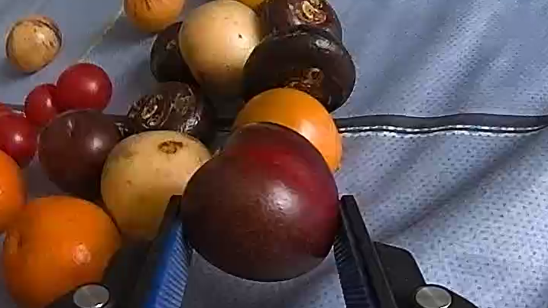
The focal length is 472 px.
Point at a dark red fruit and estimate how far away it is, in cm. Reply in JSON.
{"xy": [260, 203], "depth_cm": 10.2}
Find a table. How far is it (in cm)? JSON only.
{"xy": [530, 181], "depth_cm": 13.1}
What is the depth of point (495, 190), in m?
0.134
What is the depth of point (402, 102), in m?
0.186
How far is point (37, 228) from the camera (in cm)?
14.0
